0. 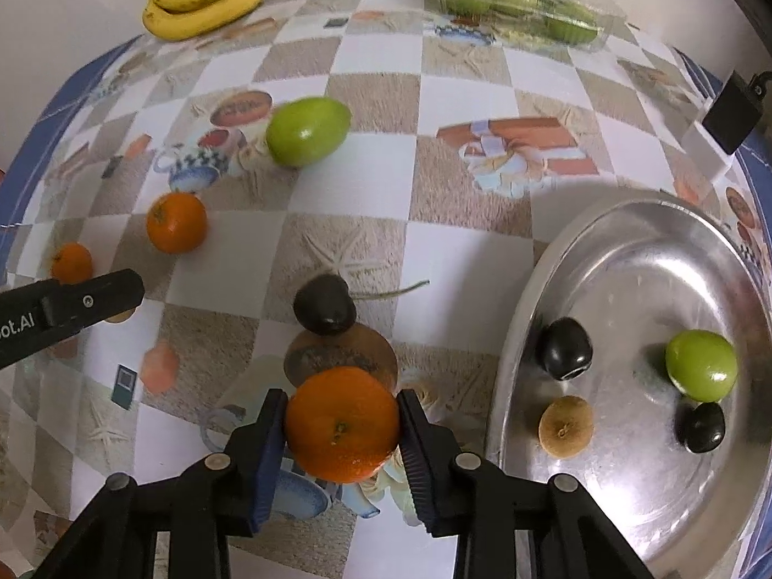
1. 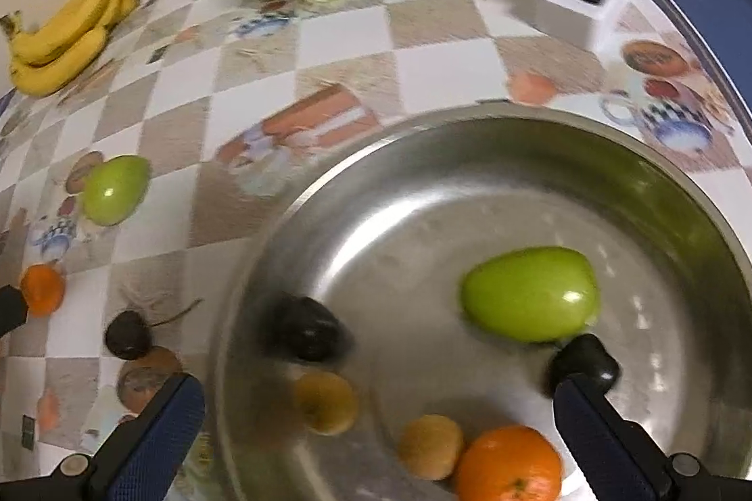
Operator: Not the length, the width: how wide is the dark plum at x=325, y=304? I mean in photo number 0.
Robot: 1.0 inches
